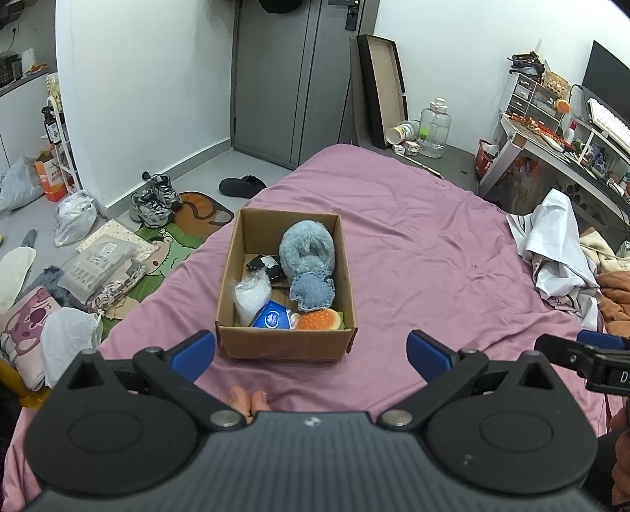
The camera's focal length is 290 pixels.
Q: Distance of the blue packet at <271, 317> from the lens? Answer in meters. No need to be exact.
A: Close to 0.38 m.
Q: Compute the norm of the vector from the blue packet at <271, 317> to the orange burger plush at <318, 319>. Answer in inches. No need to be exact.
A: I'd say 3 in.
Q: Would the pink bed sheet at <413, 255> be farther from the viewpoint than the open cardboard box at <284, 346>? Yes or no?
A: Yes
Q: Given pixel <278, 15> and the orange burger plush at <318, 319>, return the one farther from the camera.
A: pixel <278, 15>
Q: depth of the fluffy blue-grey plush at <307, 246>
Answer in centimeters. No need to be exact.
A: Estimated at 40 cm.
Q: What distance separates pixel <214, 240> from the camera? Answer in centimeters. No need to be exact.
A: I'd say 49 cm.
